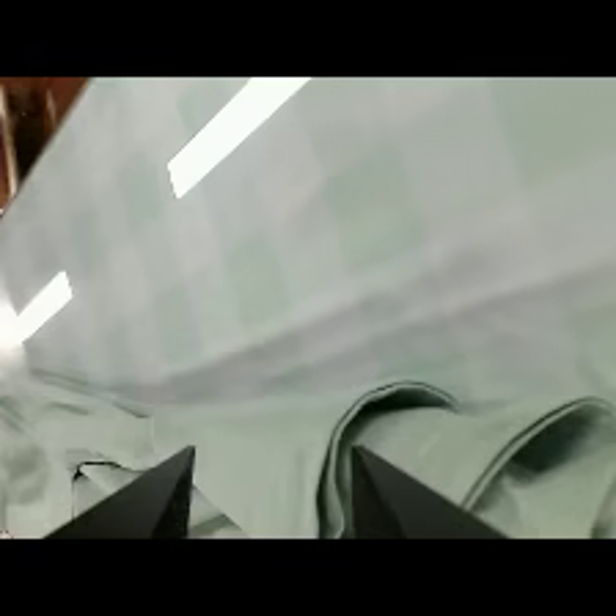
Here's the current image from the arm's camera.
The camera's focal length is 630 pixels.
How far into the scene is the spot at pixel (587, 177), counting from the camera? Answer in inches. Digits only.
7.3
What is the distance between the camera and the spot at pixel (72, 320)? Answer in inches. Digits only.
18.4
Judging by depth only, is the spot at pixel (466, 108) nearer to the viewer than the spot at pixel (257, 246)? Write 1 for yes and 0 for no.
1
From where this photo was taken, how far away is the spot at pixel (111, 386)? Answer in inches. Digits only.
17.1
Length of the straight line joining the spot at pixel (339, 127) and the spot at pixel (72, 320)? Answer in inches. Digits only.
11.3
How far back from the lens is the spot at pixel (526, 298)? Answer in inches. Digits only.
8.0
Tell me the distance between the camera and the spot at pixel (339, 127). Answer in inches. Digits only.
9.9
What's the straight distance from the spot at pixel (257, 246) over to the spot at pixel (587, 177)? Answer in inches. Digits only.
6.0
